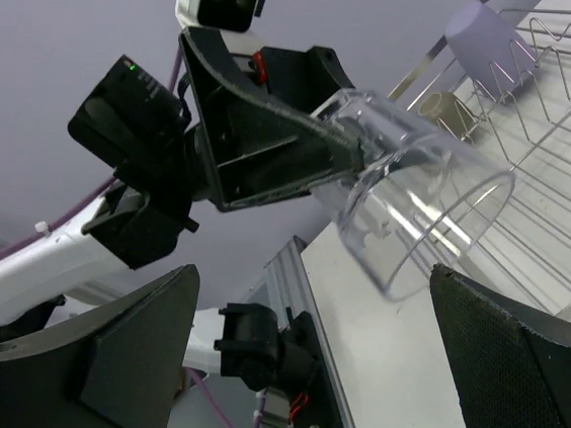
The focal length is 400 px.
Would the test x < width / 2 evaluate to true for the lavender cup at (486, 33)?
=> No.
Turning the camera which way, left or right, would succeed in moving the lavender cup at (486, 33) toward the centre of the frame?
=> Right.
